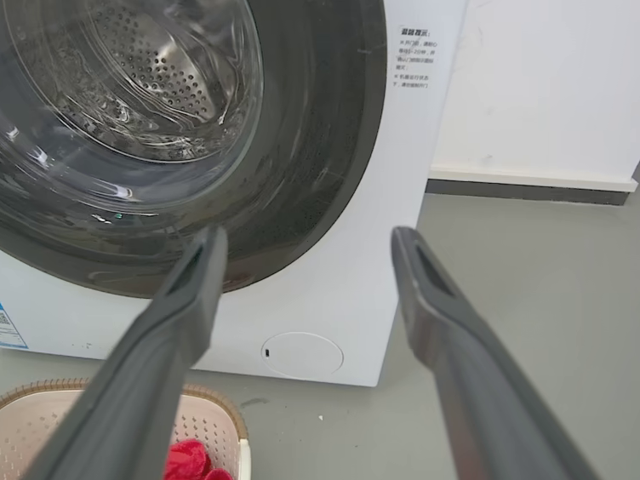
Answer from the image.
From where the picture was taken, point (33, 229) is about 17.2 in away.
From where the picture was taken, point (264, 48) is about 12.4 in away.
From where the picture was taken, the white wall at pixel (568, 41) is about 33.3 in away.
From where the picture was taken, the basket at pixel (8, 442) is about 18.5 in away.
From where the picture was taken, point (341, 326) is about 21.7 in away.
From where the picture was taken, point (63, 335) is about 23.9 in away.
